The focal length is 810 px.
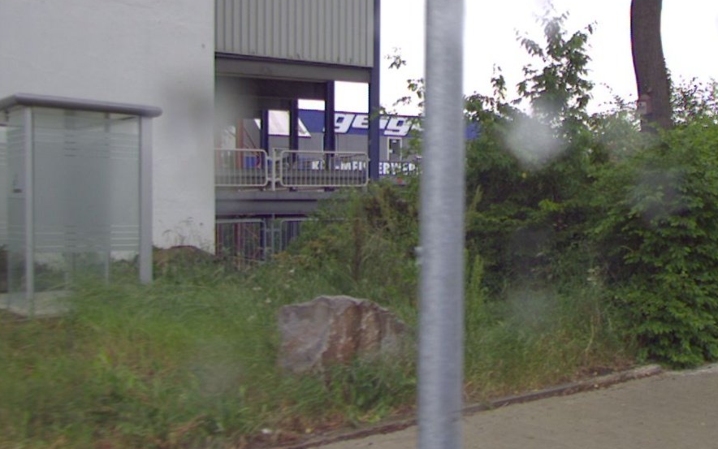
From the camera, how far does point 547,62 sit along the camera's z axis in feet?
32.7

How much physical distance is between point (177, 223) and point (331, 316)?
840 cm

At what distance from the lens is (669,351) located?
26.0 ft

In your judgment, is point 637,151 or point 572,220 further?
point 572,220

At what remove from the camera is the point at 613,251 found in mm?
8453

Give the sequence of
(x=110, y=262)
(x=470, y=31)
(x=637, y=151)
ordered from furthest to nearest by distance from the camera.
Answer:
(x=110, y=262) → (x=637, y=151) → (x=470, y=31)

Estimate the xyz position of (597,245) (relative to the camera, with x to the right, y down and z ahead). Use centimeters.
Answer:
(279, 24, 929)

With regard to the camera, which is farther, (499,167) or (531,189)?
(531,189)

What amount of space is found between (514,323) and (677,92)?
28.8 ft

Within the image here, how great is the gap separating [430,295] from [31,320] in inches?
157

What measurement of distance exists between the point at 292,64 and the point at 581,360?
41.0ft

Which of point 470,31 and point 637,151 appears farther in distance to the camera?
point 637,151

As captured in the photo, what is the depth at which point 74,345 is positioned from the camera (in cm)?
722

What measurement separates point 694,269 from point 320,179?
1160 cm

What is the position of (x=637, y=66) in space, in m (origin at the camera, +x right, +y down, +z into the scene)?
(4.46, -2.43, 12.70)

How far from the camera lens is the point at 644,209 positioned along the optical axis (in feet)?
27.1

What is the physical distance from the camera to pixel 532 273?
990 centimetres

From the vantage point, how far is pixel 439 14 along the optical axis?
2630 millimetres

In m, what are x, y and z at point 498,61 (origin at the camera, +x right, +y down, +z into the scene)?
(1.81, -2.03, 10.37)

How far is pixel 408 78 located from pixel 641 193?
6.26 m

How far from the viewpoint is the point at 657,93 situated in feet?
41.3

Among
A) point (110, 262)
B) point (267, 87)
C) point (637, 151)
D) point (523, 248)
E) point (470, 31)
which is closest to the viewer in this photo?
point (470, 31)

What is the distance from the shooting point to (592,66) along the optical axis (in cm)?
975
